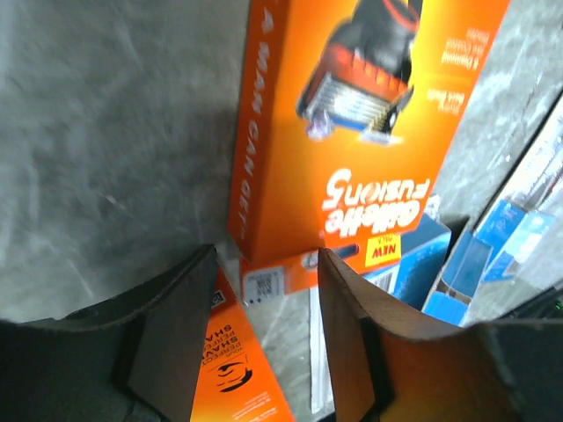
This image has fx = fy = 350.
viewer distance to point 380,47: 11 centimeters.
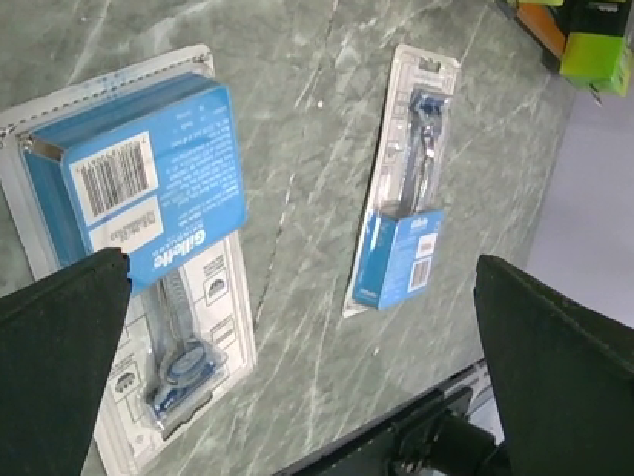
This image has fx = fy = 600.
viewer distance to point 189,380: 30 centimeters.
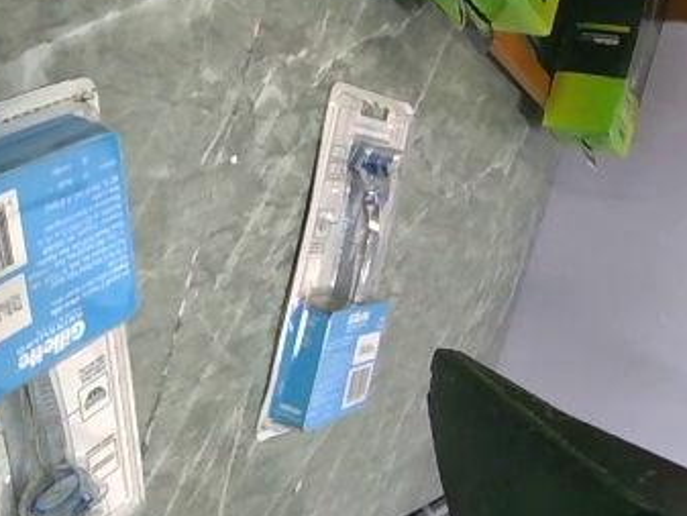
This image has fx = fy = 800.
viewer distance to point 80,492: 29 centimeters.
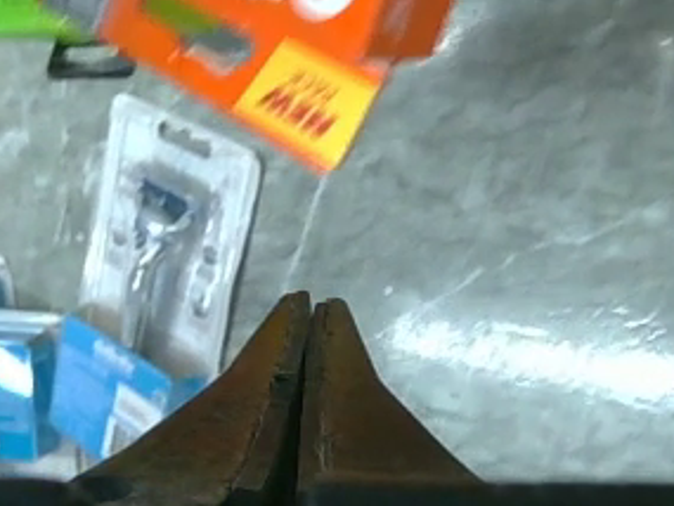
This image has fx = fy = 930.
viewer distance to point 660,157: 32 centimeters.
